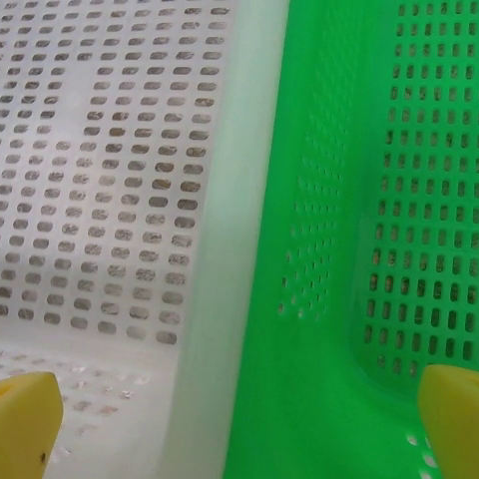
Question: How far should the hand move laterally to line up with the green basket located at <405, 249>?
Answer: right: 0.08 m

Question: How far does the hand need to go straight ahead to be even with the green basket located at <405, 249>?
Answer: 0.09 m

Question: Must the jaws be moved left so they line up with the white perforated plastic basket located at <92, 135>? Answer yes or no.
Answer: yes

Question: gripper pushed 0.24 m where it points... still short of the white perforated plastic basket located at <92, 135>? Answer yes or no.
Answer: no

Question: In the picture from the camera on the wrist, what's the up/down difference between the white perforated plastic basket located at <92, 135> and the gripper's direction line?
Answer: up: 0.03 m

